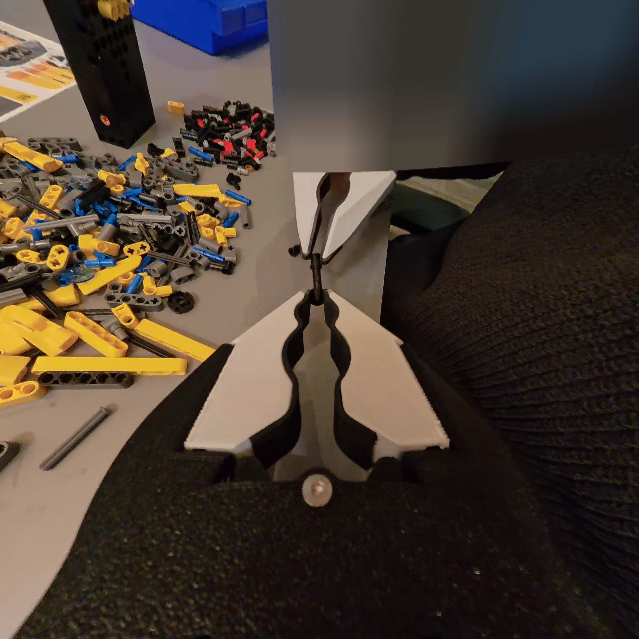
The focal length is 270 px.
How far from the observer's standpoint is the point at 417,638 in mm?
37

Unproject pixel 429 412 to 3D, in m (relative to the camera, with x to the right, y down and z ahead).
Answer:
(0.029, 0.025, 0.072)

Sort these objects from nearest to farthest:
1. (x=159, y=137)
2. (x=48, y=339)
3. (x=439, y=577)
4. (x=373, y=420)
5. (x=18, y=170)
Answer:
(x=439, y=577), (x=373, y=420), (x=48, y=339), (x=18, y=170), (x=159, y=137)

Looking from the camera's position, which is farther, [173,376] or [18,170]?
[18,170]

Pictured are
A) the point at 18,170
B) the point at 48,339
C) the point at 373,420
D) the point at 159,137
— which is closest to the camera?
the point at 373,420

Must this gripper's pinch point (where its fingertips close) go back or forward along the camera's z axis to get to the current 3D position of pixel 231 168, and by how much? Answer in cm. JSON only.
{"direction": "forward", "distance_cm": 11.0}

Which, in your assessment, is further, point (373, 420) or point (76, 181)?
point (76, 181)

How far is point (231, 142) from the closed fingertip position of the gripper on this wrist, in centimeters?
23.1

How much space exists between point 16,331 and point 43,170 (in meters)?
0.141

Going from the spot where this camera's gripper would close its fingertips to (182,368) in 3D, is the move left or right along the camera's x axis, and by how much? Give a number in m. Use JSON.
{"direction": "left", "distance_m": 0.079}

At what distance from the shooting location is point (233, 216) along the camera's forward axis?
0.741 feet

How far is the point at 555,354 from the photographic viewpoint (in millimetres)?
117

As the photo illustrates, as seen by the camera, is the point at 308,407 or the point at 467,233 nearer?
the point at 308,407

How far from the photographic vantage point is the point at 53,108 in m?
0.243

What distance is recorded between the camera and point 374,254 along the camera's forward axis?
25.6 cm

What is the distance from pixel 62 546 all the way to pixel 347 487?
0.470 feet

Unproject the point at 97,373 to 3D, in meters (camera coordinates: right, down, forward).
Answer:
(-0.118, 0.029, 0.142)

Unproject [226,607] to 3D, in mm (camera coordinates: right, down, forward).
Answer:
(-13, 42, 39)

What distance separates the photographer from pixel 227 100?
0.327 metres

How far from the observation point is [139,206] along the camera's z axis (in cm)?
20.7

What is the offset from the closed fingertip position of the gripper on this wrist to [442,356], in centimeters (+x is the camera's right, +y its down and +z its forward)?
(8.3, 3.9, 2.8)

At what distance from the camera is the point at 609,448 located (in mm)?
99

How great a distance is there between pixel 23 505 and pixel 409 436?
0.167m

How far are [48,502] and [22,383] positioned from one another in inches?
2.22

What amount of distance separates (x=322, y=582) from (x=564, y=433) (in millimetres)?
125

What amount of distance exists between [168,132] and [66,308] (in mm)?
209

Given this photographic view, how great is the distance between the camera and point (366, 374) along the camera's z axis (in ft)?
0.273
